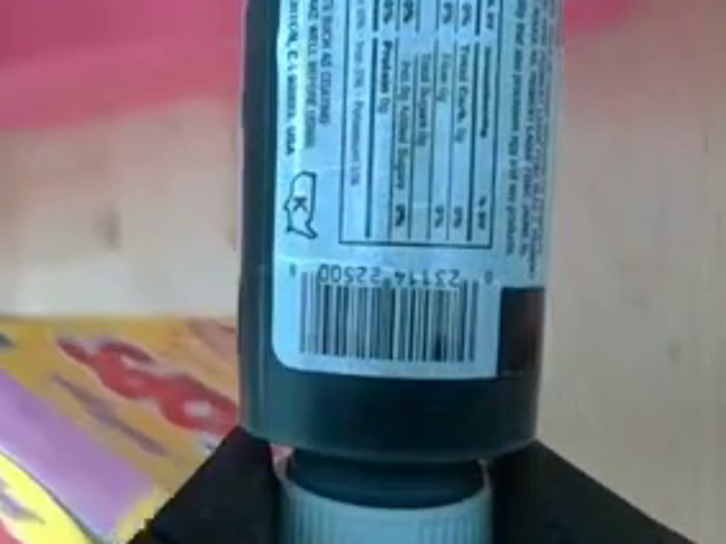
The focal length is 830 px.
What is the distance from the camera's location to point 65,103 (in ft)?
0.903

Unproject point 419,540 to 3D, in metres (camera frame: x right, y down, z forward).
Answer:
(0.005, 0.027, 0.082)

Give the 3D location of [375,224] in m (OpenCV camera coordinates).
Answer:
(0.001, -0.004, 0.080)

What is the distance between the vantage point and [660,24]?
232 millimetres

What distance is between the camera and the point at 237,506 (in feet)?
0.259

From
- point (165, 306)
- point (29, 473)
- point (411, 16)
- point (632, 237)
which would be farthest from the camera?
point (165, 306)

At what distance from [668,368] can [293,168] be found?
0.557 ft

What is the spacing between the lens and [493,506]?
89 millimetres

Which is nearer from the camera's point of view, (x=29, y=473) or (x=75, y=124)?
(x=29, y=473)

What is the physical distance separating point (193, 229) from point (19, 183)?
3.11 inches

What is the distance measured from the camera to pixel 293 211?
82 millimetres

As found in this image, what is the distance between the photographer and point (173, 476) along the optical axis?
146 millimetres

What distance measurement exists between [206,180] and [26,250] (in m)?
0.079

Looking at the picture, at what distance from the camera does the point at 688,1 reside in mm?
230

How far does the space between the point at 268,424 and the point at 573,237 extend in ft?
0.548

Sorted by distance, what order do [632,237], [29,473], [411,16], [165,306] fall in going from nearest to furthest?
[411,16]
[29,473]
[632,237]
[165,306]

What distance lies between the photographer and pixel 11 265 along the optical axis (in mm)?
303

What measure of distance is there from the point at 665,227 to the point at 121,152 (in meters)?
0.180

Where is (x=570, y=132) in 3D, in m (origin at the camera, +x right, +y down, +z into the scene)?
(0.057, -0.039, 0.238)

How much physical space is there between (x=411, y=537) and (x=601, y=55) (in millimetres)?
188

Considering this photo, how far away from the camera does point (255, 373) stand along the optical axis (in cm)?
8.6

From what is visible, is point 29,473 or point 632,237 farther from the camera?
point 632,237

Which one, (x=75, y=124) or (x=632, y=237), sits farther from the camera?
(x=75, y=124)
